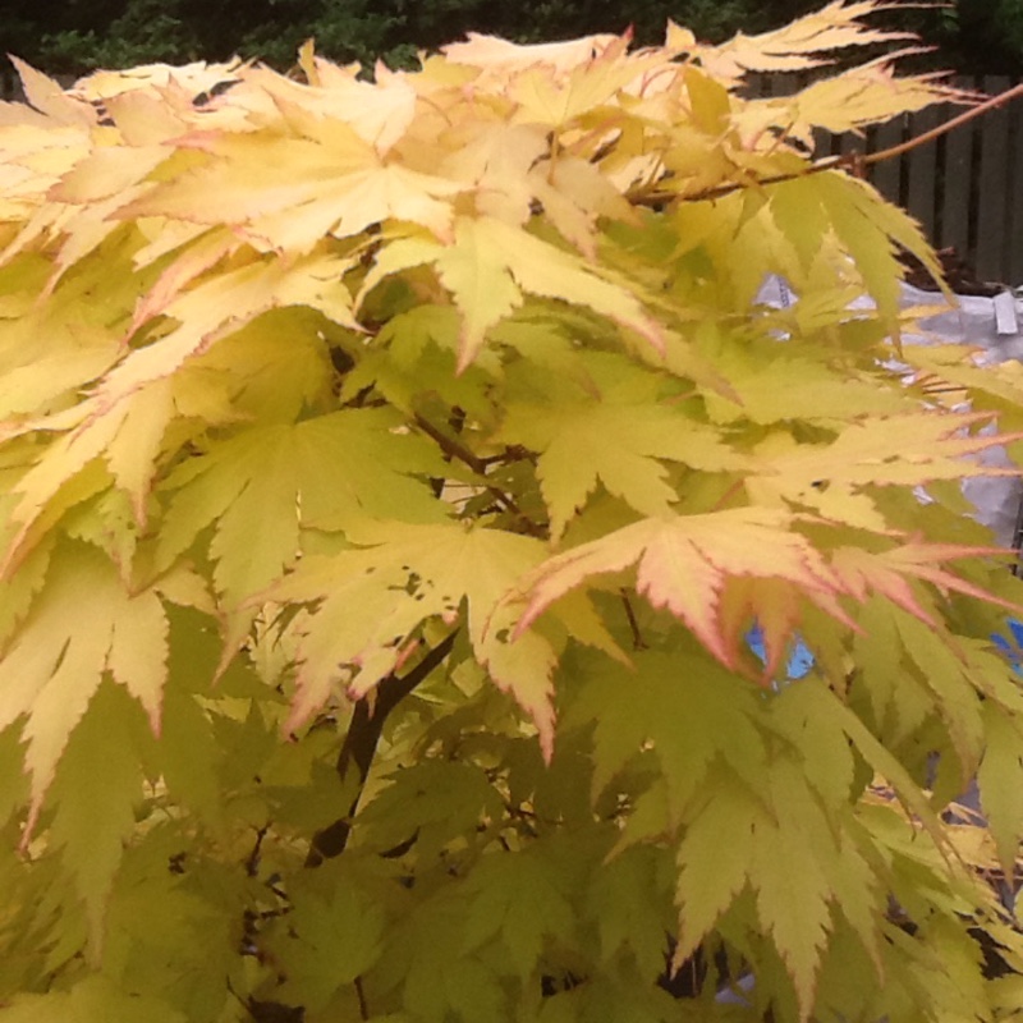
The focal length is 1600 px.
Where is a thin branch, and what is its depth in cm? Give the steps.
Location: (367, 744)
Edge pixels: (308, 865), (457, 629)
Apparent size = √((457 − 308)² + (865 − 629)²) = 279 px
True size ≈ 9.9 cm
Depth = focal length × true size / apparent size = 1600 × 9.9 / 279 = 56.8 cm
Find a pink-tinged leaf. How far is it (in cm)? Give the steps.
Location: (691, 564)
Edge pixels: (532, 577), (819, 554)
Apparent size = √((819 − 532)² + (577 − 554)²) = 288 px
True size ≈ 7.2 cm
Depth = focal length × true size / apparent size = 1600 × 7.2 / 288 = 40.0 cm
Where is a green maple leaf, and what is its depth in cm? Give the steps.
Location: (294, 491)
Edge pixels: (159, 540), (432, 448)
Apparent size = √((432 − 159)² + (540 − 448)²) = 288 px
True size ≈ 8.0 cm
Depth = focal length × true size / apparent size = 1600 × 8.0 / 288 = 44.4 cm
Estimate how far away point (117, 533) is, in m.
0.435
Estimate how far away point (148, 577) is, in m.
0.437
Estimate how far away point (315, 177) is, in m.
0.444
